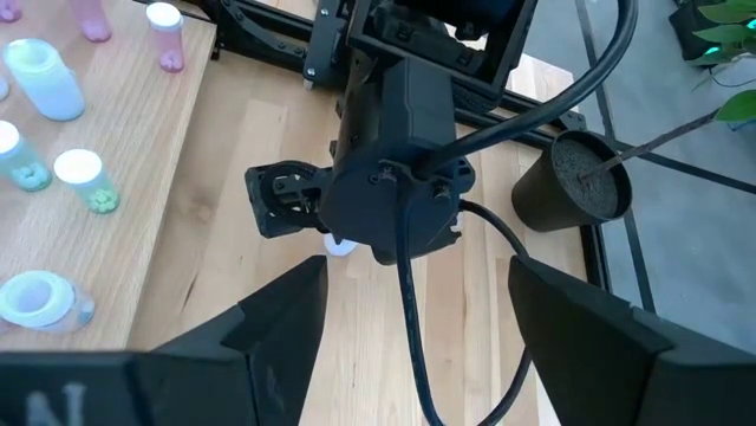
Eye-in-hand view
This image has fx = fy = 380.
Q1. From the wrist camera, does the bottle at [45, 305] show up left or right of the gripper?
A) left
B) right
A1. A) left

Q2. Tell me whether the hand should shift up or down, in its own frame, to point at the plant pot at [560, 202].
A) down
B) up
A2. A) down

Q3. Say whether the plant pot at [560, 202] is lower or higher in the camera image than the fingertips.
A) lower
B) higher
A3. B) higher

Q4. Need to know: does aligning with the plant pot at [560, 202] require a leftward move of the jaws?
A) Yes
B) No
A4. B) No

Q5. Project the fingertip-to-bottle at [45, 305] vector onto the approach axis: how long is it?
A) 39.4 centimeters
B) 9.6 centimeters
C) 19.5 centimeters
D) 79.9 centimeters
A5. B) 9.6 centimeters

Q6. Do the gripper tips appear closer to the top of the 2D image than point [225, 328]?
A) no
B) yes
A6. B) yes

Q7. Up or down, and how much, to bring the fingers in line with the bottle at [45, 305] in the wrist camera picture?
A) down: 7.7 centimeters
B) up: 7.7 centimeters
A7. A) down: 7.7 centimeters

